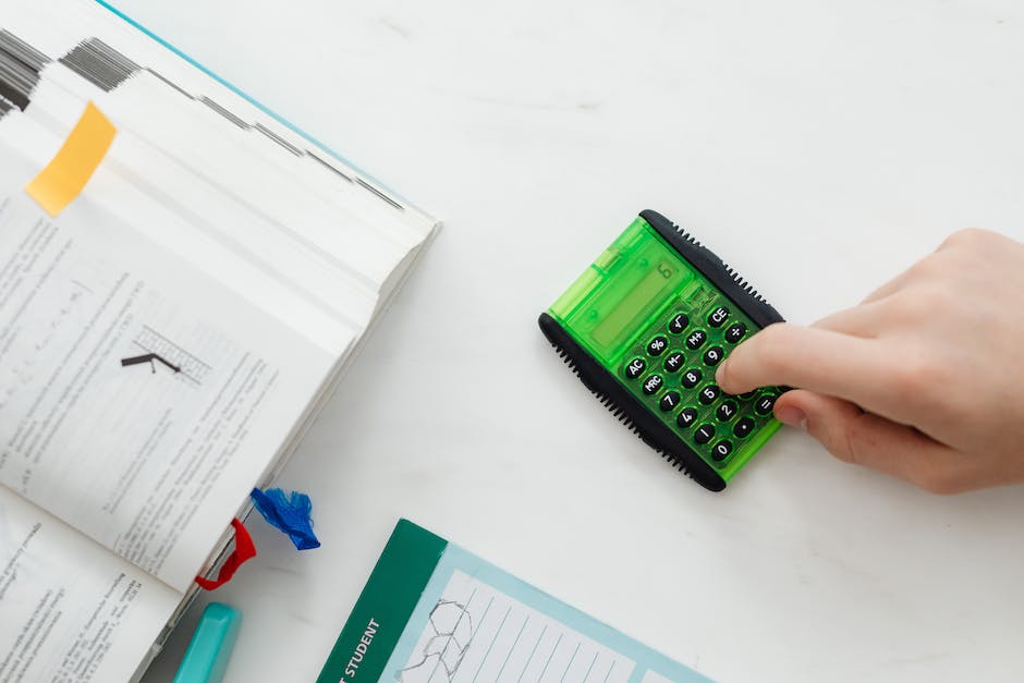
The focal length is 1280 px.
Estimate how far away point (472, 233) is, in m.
0.479
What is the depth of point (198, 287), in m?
0.432
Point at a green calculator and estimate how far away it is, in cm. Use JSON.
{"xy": [668, 346], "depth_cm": 46.9}
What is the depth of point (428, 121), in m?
0.479
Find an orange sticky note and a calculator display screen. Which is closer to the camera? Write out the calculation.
Orange sticky note: pixel (73, 162), depth ≈ 42.0 cm
Calculator display screen: pixel (633, 303), depth ≈ 47.1 cm
Depths: 42.0 < 47.1
Closer to the camera: orange sticky note
